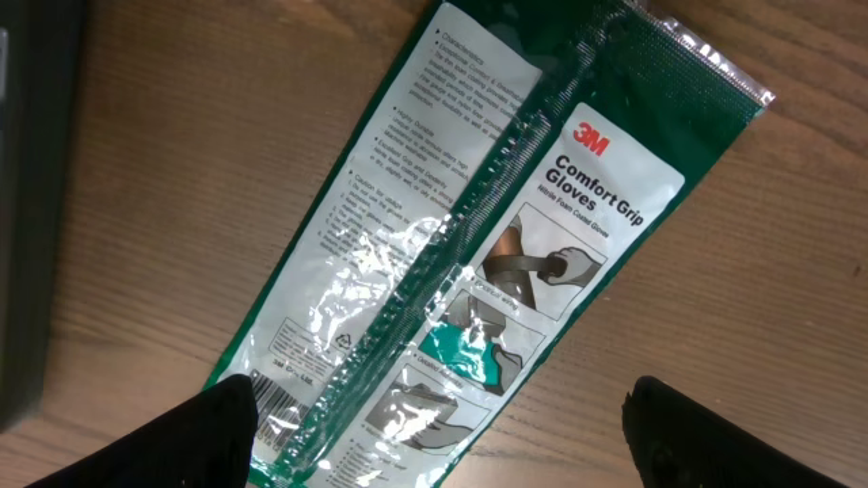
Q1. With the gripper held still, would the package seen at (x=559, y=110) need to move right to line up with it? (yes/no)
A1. no

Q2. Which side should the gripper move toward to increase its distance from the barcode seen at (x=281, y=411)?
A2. right

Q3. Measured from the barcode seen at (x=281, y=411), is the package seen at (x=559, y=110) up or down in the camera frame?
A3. up

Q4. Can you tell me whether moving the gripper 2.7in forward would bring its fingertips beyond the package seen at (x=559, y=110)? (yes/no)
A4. no

